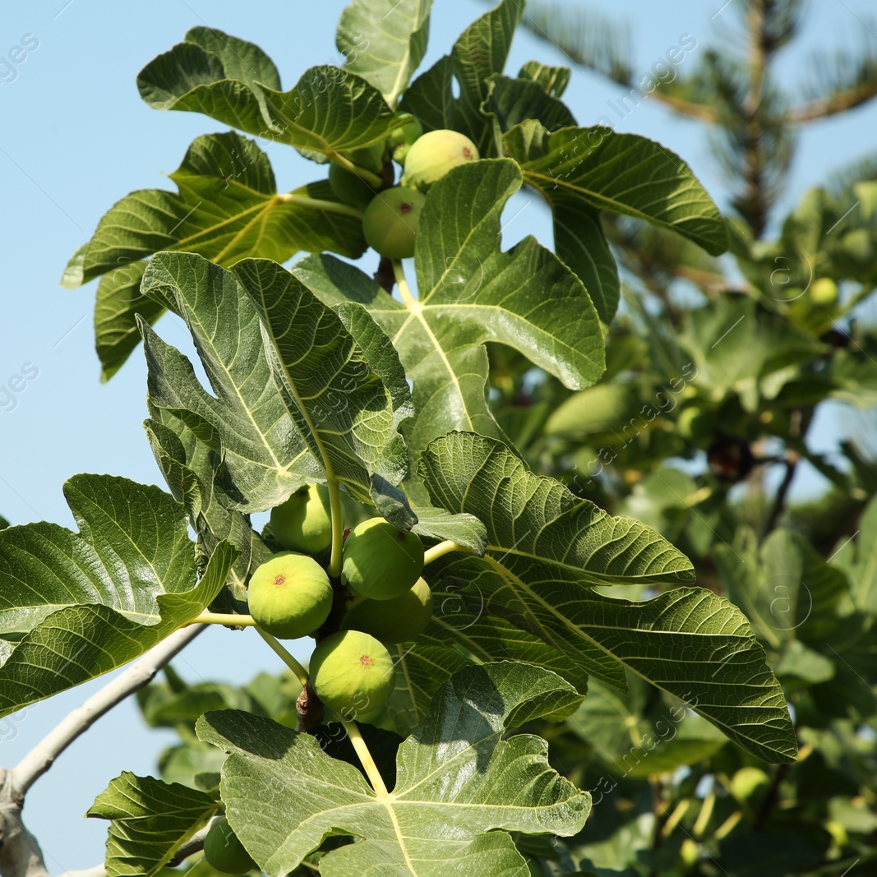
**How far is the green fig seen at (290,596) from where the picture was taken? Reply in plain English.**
About 64.8 centimeters.

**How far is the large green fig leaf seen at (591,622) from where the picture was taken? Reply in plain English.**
About 68.9 centimeters.

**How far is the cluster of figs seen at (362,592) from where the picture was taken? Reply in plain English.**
About 65.8 centimeters.

